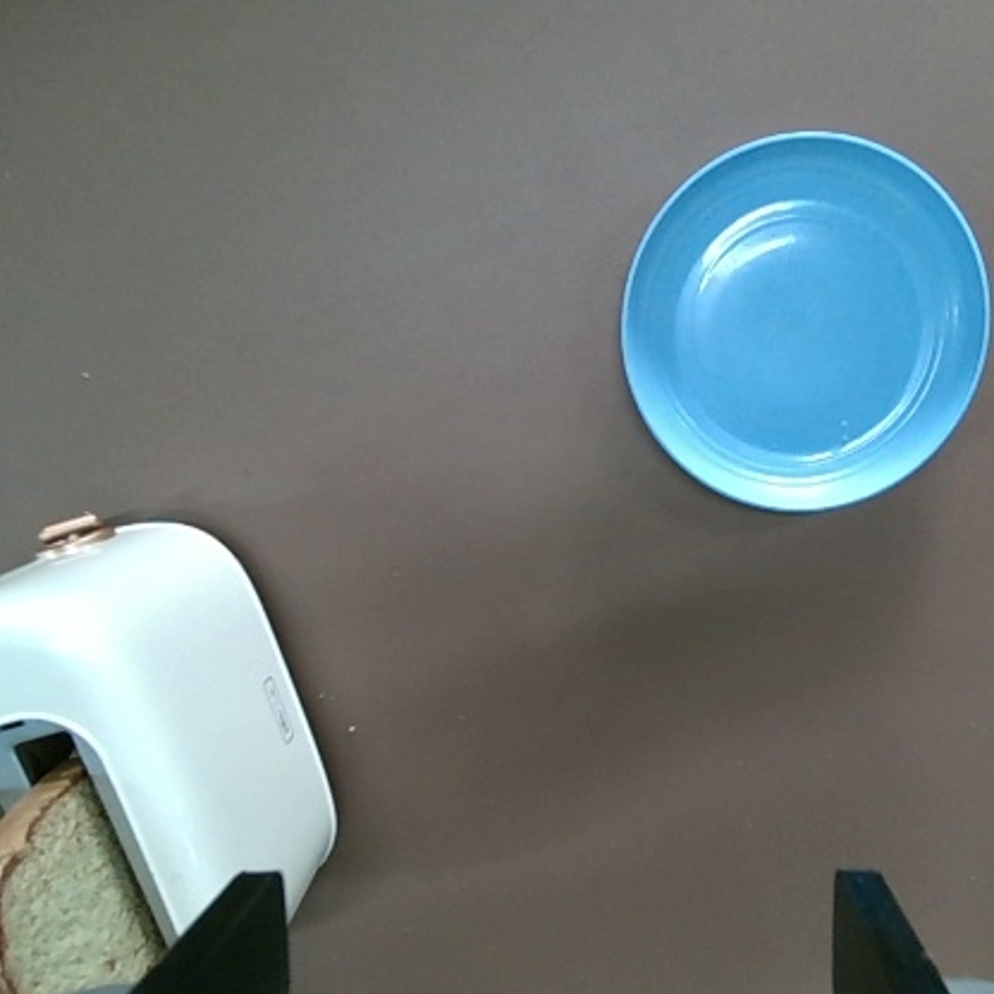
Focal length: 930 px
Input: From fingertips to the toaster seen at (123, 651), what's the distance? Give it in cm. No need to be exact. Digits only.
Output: 30
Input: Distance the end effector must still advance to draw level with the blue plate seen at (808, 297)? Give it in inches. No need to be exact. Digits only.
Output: 14
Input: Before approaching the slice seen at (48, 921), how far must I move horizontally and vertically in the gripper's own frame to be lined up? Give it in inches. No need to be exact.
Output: 8 left, then 4 down
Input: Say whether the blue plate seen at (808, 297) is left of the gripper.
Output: no
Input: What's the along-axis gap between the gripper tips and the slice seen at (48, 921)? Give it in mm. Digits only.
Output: 181
